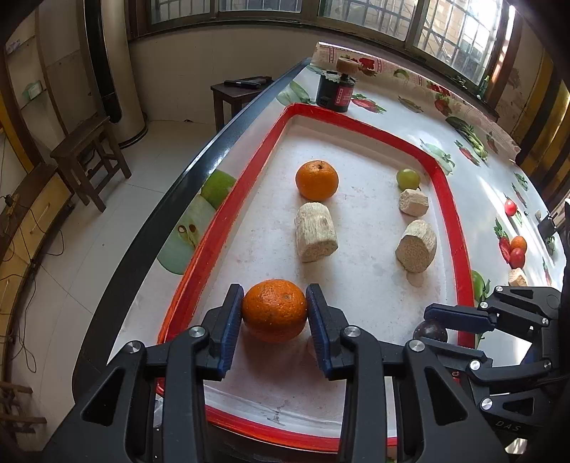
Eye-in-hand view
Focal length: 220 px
The green grape near (408,178) is at a depth of 19.5 cm.
The red-rimmed tray near (445,185) is at a depth of 19.7 cm.
Pixel (407,269) is at a depth of 15.6 cm.
Pixel (450,214) is at a depth of 17.9 cm.
Pixel (121,330) is at a depth of 9.7 cm.
The orange near (275,310) is at a depth of 9.9 cm.
In terms of distance to the camera, between pixel (344,231) and pixel (397,305) the larger belongs to pixel (344,231).
Pixel (372,271) appears at a camera distance of 15.4 cm.
